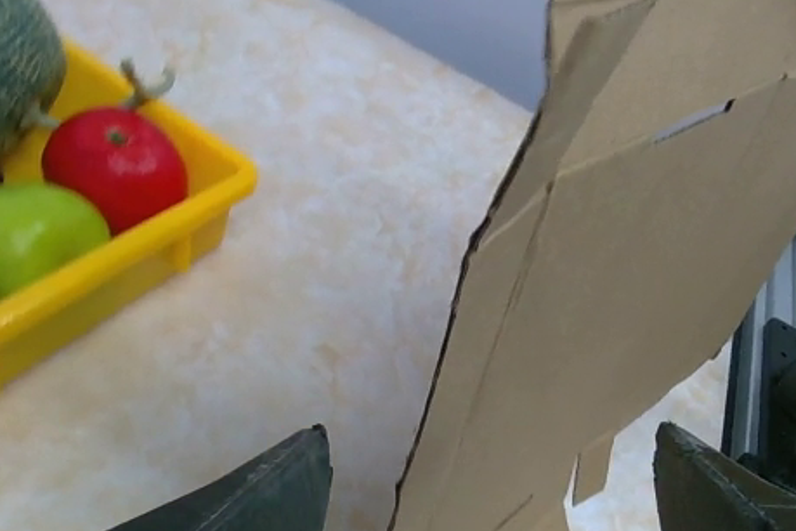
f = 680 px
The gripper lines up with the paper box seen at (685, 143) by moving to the right.
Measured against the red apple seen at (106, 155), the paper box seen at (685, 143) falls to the right in the image.
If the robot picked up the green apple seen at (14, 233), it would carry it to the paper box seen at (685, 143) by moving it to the right in the frame.
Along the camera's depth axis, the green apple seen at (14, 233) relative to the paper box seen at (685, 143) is farther.
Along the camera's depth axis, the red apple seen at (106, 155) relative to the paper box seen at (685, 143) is farther.
